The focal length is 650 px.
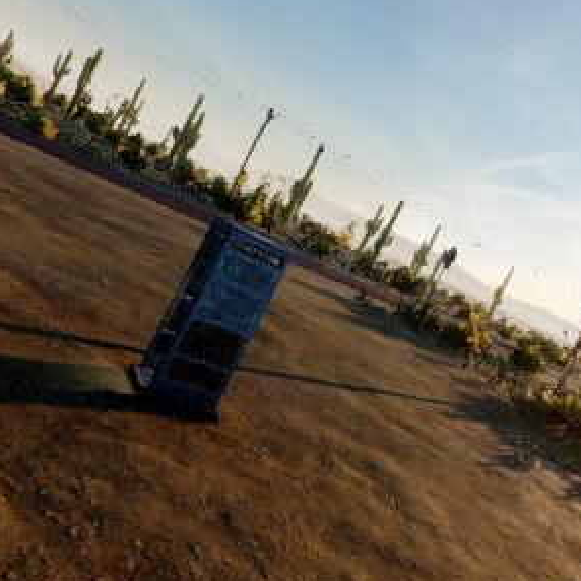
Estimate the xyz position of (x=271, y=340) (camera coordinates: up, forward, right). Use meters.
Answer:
(-1.26, 16.76, -0.32)

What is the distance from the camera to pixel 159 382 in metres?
9.61

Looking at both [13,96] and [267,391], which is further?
[13,96]

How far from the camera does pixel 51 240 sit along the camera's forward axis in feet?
55.5

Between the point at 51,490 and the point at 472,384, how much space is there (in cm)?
2056

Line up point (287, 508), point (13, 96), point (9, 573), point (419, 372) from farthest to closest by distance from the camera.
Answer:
point (13, 96), point (419, 372), point (287, 508), point (9, 573)

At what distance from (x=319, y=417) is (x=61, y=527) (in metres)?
6.85

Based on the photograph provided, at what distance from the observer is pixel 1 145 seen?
1072 inches

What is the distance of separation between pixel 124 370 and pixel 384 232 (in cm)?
5502

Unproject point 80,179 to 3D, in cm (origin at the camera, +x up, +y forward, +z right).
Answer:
(447, 2843, -810)

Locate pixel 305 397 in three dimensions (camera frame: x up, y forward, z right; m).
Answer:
(-2.17, 13.37, 0.43)

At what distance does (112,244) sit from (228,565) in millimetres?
14216

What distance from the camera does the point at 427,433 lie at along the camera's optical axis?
14803mm

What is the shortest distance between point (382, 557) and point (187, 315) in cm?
415

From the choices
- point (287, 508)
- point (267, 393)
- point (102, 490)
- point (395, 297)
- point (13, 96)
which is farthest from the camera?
point (13, 96)

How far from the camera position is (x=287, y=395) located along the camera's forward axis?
13.0m

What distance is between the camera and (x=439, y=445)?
1436cm

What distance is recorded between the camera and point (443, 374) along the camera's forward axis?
78.5 feet

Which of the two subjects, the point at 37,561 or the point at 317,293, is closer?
the point at 37,561

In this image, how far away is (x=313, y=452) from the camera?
10.6 meters

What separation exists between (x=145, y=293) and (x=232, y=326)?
21.5ft

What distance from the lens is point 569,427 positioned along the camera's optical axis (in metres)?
23.7

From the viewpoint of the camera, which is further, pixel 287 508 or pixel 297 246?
pixel 297 246
